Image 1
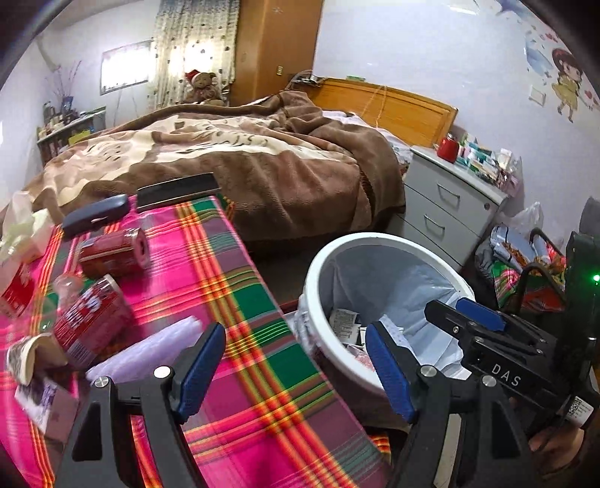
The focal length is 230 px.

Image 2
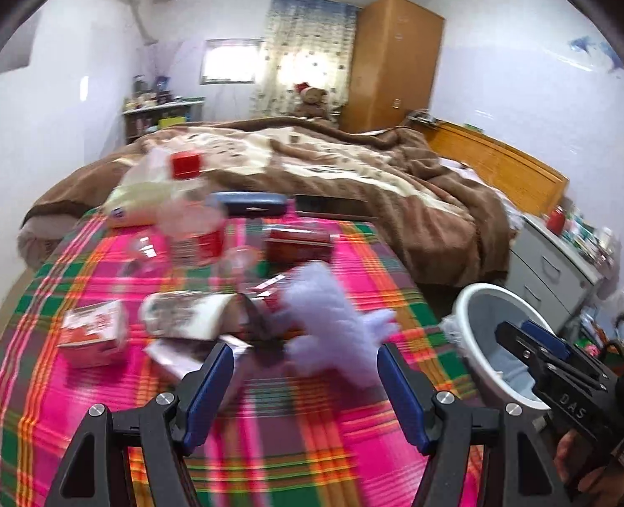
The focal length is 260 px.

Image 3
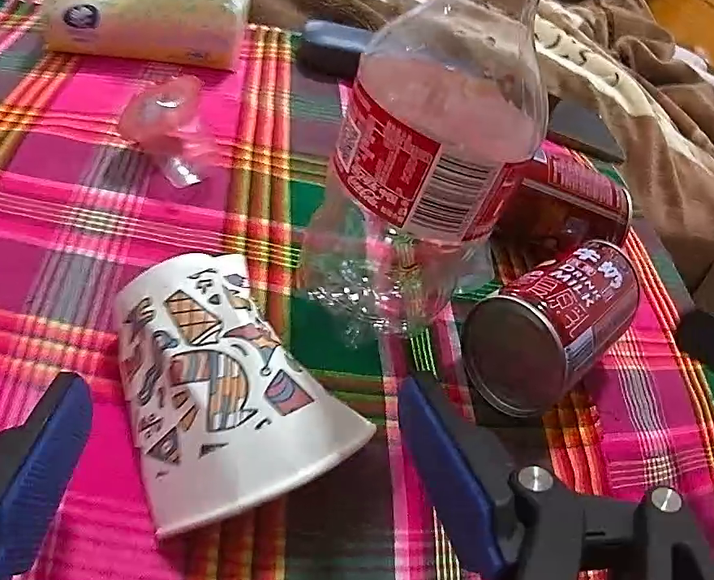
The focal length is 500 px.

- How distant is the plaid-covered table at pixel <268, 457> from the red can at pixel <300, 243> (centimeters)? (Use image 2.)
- About 22.3 centimeters, straight-line.
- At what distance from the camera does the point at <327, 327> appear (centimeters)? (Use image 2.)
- Looks like 17.2 centimeters.
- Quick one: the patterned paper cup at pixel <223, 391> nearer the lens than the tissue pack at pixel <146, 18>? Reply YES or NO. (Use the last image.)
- YES
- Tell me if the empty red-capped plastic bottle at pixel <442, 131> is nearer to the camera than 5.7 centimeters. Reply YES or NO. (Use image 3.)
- NO
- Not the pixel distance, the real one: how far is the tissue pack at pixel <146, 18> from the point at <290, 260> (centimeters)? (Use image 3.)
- I get 18.7 centimeters.
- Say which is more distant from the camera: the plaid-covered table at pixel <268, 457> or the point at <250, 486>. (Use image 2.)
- The plaid-covered table at pixel <268, 457>.
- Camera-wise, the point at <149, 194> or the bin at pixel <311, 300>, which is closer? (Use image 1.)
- The bin at pixel <311, 300>, by the look of it.
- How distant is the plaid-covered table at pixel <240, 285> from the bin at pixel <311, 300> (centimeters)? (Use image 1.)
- 7.6 centimeters
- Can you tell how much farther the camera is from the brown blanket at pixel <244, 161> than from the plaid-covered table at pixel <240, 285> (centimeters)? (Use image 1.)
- By about 35.7 centimeters.
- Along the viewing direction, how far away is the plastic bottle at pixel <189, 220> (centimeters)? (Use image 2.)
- That's 18.0 centimeters.
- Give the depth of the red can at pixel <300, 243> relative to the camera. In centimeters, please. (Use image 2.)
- Looks like 29.6 centimeters.
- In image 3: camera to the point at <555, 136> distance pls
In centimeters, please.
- Depth: 38.6 centimeters.
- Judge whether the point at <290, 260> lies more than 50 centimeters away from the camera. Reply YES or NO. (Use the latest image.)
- NO
